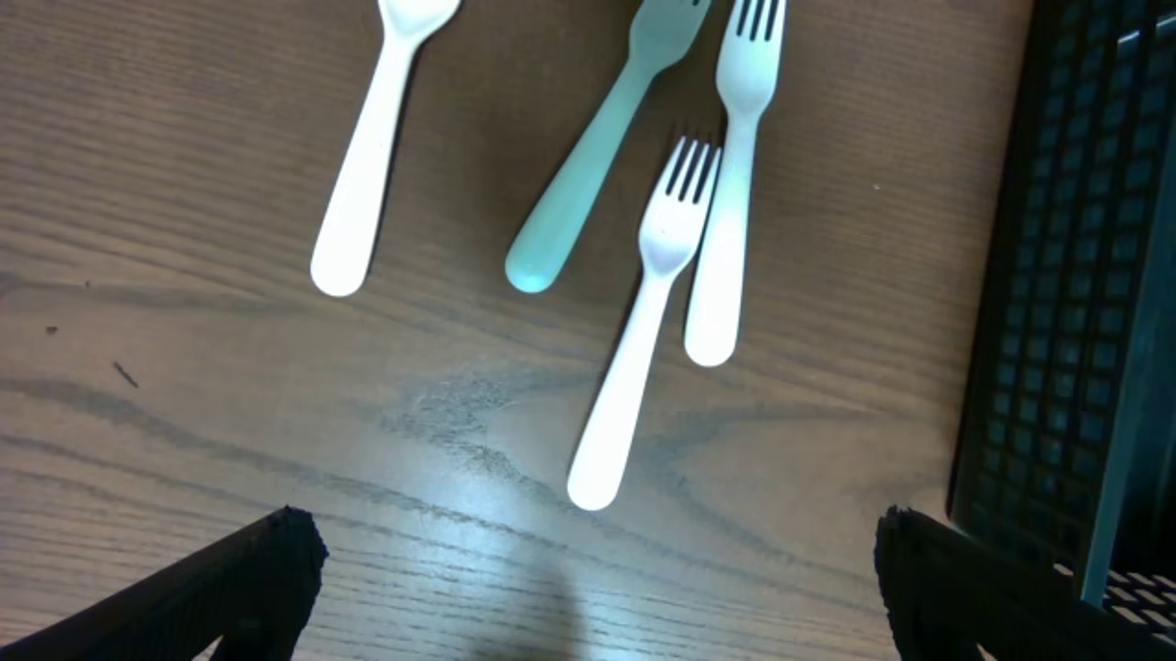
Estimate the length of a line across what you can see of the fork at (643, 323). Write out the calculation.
True size ~ 16.4 cm
Endpoints: (590, 509), (696, 142)
Size in pixels = sqrt((696 - 590)**2 + (509 - 142)**2) = 382 px
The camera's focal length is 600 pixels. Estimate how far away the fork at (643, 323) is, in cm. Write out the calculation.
Depth = focal length * true size / size in pixels = 600 * 16.4 / 382 = 25.8 cm
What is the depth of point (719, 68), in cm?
24.9
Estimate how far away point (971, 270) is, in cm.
26.5
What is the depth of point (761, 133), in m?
0.26
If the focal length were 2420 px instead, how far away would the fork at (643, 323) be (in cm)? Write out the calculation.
Depth = focal length * true size / size in pixels = 2420 * 16.4 / 382 = 103.9 cm
